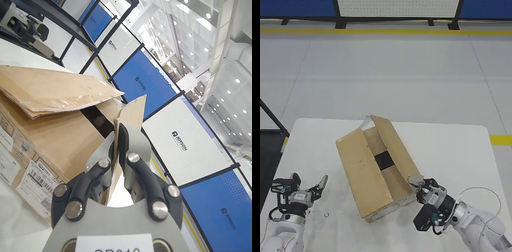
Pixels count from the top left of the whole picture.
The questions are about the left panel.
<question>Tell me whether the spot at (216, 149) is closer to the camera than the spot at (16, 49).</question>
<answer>No</answer>
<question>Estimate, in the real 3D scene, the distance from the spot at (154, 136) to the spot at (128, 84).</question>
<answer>1.38 m</answer>
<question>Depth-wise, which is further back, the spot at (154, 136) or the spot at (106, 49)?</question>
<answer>The spot at (106, 49)</answer>
